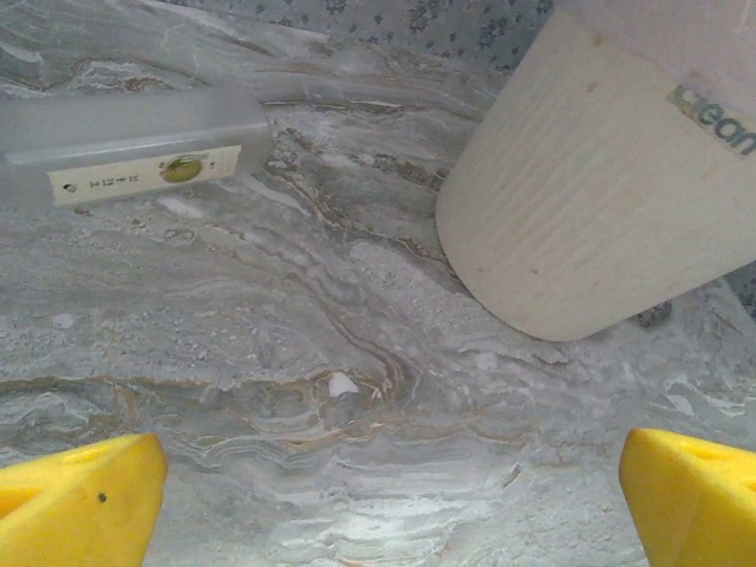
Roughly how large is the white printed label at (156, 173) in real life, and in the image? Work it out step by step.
Physical span ~ 12.1 cm
Endpoints: (52, 189), (236, 162)
Span in the image = sqrt((236 - 52)**2 + (189 - 162)**2) = 186 px
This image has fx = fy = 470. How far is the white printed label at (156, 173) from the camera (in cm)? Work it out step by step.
Depth = focal length * physical span / span in the image = 470 * 12.1 / 186 = 30.6 cm
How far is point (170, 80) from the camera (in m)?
0.407
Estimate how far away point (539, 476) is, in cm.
35.8
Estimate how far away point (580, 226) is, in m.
0.316
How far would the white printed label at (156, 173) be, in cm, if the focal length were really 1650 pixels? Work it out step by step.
Depth = focal length * physical span / span in the image = 1650 * 12.1 / 186 = 107.3 cm
